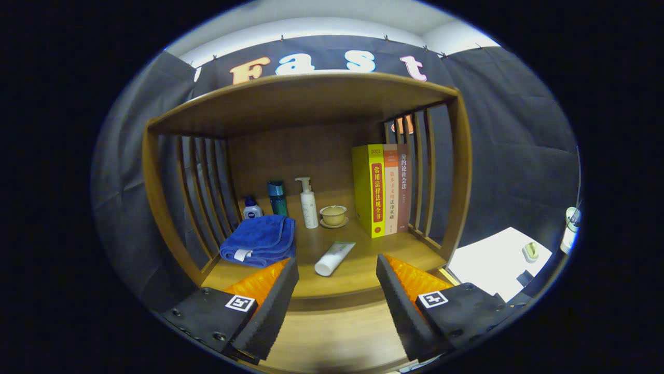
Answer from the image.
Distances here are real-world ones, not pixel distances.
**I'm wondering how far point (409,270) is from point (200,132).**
About 50.5 cm.

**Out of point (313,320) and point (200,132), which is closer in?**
Point (313,320).

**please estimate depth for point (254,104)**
About 24.1 cm.

